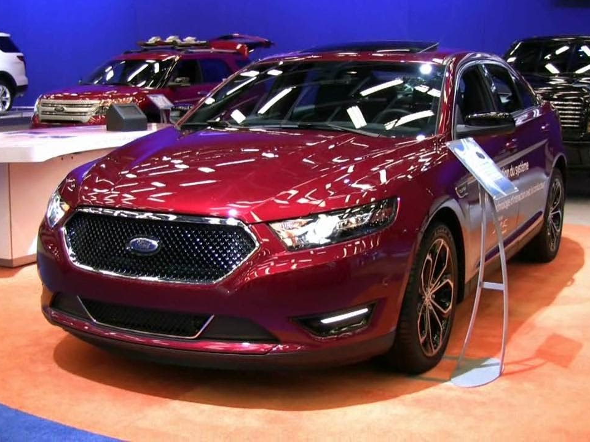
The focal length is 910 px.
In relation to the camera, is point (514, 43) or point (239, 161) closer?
point (239, 161)

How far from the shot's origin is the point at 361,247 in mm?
3555

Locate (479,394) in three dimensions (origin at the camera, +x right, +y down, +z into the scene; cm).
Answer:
(80, 75, 391)

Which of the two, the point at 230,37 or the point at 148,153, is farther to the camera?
the point at 230,37

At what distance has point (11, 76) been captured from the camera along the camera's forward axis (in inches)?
639

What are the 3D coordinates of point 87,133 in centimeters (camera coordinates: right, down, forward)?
(-154, -65, 679)

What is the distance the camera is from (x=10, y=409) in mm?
3747

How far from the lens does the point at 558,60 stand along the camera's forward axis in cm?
964

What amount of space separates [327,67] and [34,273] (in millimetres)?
2459

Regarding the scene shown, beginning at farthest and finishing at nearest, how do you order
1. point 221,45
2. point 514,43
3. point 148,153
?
point 221,45 > point 514,43 > point 148,153

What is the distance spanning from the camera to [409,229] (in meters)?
3.76

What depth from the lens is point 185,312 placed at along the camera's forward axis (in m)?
3.58

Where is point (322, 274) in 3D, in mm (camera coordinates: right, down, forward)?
(108, 207, 3481)

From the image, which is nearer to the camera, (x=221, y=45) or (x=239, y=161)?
(x=239, y=161)

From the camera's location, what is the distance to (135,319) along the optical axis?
12.3ft

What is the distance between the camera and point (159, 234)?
3.65 metres

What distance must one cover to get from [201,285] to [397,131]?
1432 mm

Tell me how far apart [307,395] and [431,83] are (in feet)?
5.84

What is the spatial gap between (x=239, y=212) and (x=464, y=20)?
10.4m

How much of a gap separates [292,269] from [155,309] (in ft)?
1.95

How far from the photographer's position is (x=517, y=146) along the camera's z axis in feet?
17.2

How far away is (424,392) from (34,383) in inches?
67.9

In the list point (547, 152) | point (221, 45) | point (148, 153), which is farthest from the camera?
point (221, 45)
